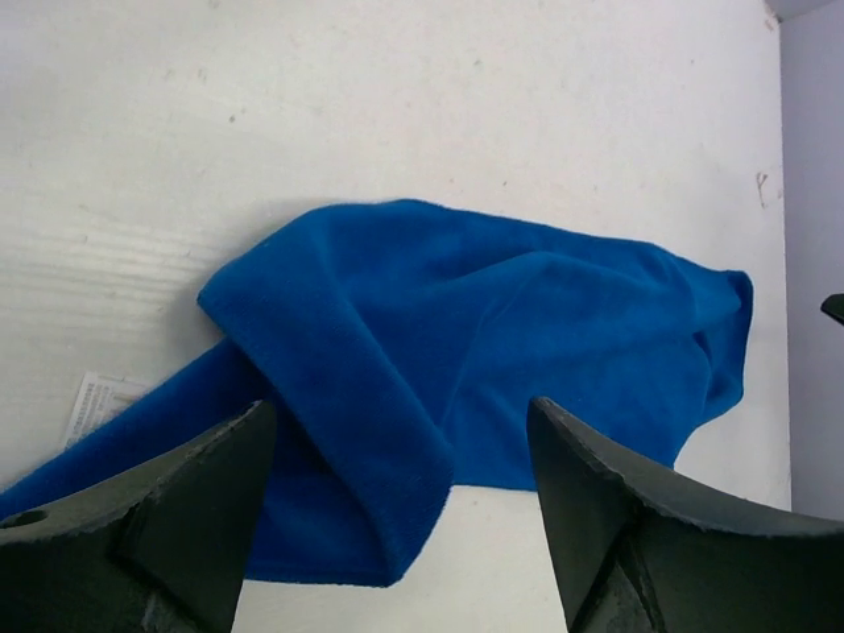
<question>The blue towel located at (402, 326) — depth?</question>
<answer>22.6 cm</answer>
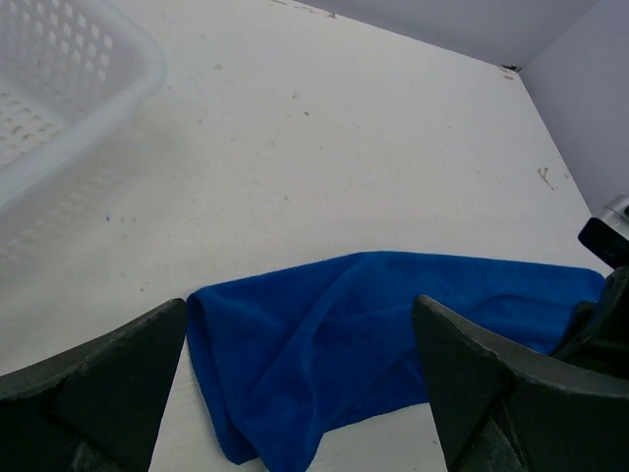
<question>The white basket located at (80, 66) — depth?</question>
<answer>27.7 cm</answer>
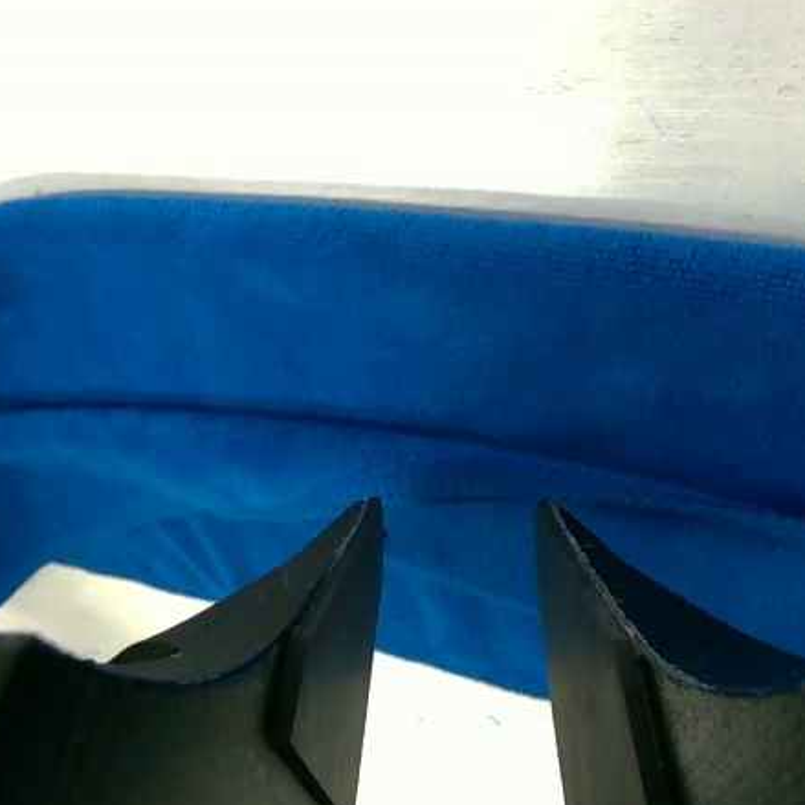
<question>The blue towel located at (138, 387) — depth?</question>
<answer>20.3 cm</answer>
